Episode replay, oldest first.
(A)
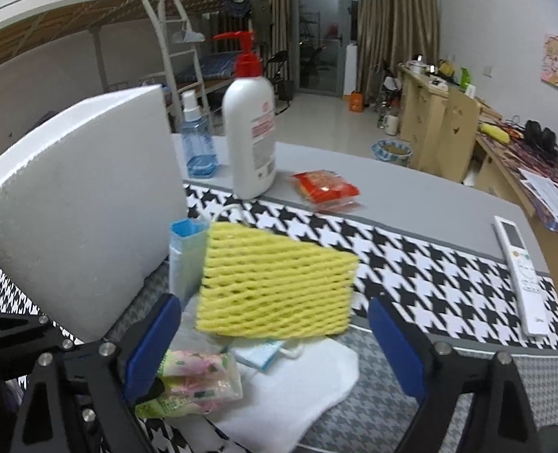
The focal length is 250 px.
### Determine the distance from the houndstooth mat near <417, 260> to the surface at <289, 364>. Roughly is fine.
About 17 centimeters apart.

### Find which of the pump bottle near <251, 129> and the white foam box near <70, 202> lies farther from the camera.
Probably the pump bottle.

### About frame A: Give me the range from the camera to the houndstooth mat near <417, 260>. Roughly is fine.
That's 24 centimeters.

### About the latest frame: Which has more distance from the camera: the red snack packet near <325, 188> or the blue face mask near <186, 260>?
The more distant is the red snack packet.

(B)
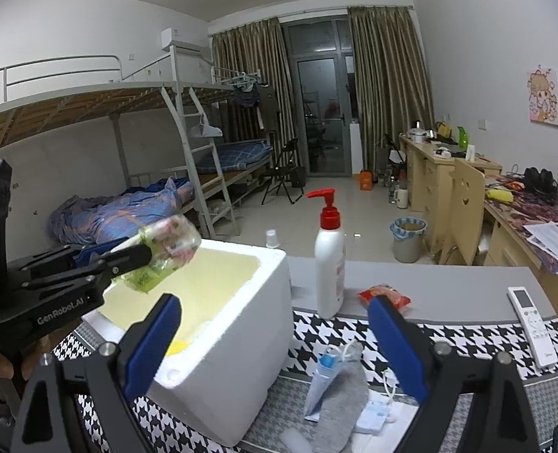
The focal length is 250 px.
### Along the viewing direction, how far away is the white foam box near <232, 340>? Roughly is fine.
Estimated at 18 centimeters.

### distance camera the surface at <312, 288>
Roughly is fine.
That's 45 centimeters.

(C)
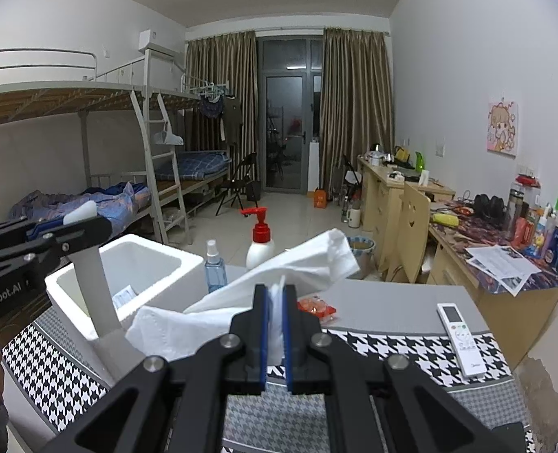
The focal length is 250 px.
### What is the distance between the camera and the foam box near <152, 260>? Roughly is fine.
Roughly 33 centimeters.

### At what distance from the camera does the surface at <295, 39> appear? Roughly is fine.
Around 319 centimeters.

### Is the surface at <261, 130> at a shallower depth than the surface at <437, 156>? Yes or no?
No.

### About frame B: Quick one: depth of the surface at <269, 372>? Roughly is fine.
It's roughly 25 centimeters from the lens.

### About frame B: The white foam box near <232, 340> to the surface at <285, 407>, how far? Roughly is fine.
Around 15 centimeters.

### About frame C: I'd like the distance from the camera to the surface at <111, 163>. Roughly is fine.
About 242 centimeters from the camera.

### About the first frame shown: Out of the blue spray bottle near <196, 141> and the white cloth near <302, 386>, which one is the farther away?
The blue spray bottle is farther.

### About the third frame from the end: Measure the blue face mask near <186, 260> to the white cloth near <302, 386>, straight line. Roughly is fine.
approx 12 centimeters

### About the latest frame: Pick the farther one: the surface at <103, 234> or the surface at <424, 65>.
It's the surface at <424, 65>.

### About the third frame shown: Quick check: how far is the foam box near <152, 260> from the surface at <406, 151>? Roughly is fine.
~315 centimeters

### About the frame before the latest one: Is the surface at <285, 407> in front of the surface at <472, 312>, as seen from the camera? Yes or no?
Yes.

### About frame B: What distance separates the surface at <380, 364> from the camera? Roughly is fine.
Somewhere near 28 centimeters.

